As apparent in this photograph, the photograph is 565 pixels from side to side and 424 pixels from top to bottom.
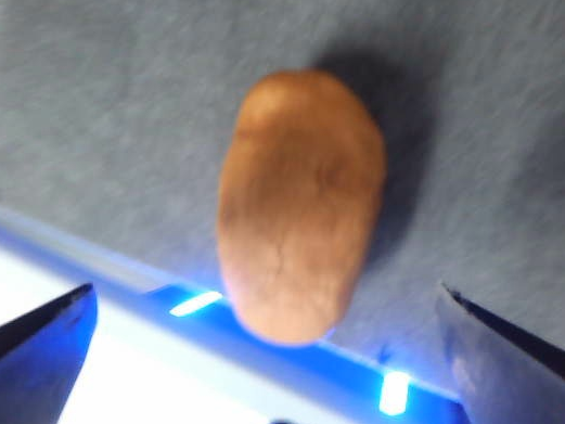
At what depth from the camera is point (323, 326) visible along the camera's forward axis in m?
0.165

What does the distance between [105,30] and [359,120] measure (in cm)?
14.1

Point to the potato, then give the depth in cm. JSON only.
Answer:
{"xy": [302, 206], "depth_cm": 15.4}

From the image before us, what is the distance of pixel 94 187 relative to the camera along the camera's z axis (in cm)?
24.6

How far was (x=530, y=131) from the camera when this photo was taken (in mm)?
174

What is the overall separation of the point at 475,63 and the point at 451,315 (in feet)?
0.323

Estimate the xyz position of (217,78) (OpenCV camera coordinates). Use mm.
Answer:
(-28, -58, 213)

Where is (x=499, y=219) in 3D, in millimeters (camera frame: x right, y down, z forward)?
(80, 3, 182)

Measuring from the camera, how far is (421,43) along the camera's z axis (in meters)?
0.182

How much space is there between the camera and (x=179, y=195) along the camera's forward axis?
0.752 ft

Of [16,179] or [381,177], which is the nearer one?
[381,177]

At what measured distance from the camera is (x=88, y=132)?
241 mm

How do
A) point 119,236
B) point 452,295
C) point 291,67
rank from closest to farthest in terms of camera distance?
point 452,295
point 291,67
point 119,236

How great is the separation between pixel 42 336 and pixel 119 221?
14.9 centimetres

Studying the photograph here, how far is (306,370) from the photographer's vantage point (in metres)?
0.222

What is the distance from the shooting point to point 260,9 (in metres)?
0.201

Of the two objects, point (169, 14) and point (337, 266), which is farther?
point (169, 14)

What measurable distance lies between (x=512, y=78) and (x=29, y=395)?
17.2cm
